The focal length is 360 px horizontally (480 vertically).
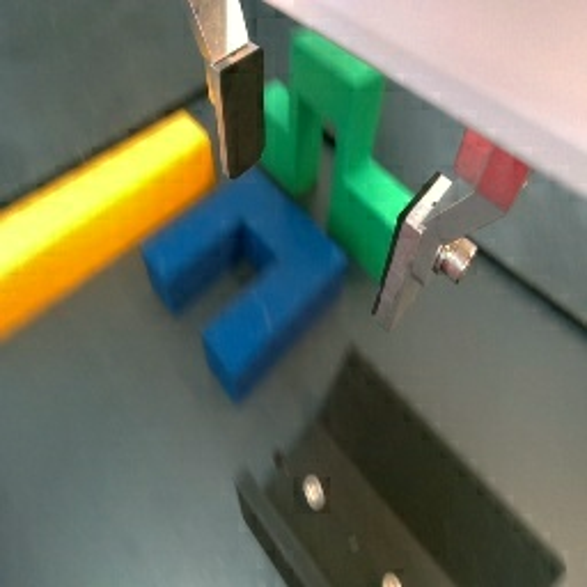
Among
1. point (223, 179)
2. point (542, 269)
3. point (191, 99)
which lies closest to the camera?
point (542, 269)

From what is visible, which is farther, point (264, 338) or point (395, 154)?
point (395, 154)

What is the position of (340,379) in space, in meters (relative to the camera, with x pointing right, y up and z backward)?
(0.031, -0.035, -0.204)

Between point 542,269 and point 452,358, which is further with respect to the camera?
point 542,269

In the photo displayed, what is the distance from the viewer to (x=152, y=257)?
23.7 cm

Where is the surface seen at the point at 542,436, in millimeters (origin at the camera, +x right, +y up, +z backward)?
(158, -65, -219)

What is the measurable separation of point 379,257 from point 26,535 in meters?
0.244

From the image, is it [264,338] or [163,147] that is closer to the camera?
[264,338]

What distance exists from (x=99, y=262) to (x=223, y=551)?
0.180 metres

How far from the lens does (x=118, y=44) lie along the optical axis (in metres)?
0.331

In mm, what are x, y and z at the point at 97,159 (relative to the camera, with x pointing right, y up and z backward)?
(-173, 94, -326)

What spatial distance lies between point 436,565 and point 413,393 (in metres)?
0.076

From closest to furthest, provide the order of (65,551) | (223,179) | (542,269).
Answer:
(65,551), (542,269), (223,179)

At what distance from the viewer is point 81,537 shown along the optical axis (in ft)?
0.609

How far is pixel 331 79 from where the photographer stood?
23.0 centimetres

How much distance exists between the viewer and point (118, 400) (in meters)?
0.222

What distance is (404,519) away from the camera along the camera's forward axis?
0.612 ft

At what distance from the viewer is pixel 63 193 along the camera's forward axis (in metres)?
0.252

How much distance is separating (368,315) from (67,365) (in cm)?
20.4

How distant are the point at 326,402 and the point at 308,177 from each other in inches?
6.49

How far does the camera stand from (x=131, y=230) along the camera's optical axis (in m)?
0.277

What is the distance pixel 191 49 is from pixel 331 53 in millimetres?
204

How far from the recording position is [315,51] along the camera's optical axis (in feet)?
0.767
